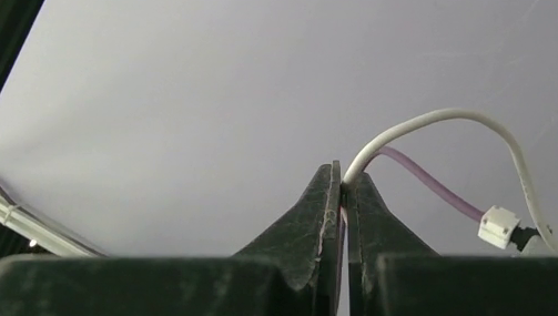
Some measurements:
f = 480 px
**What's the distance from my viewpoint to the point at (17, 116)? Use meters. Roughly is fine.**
0.83 meters.

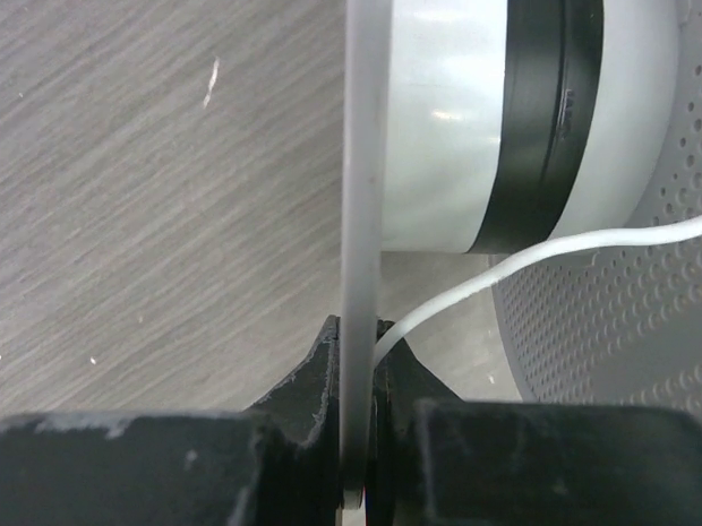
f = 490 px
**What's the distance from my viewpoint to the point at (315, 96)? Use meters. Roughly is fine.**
0.24 meters.

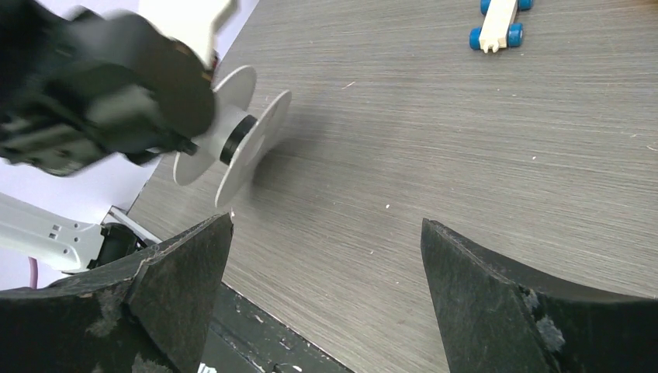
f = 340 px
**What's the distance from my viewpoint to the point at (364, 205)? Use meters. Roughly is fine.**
0.45 meters.

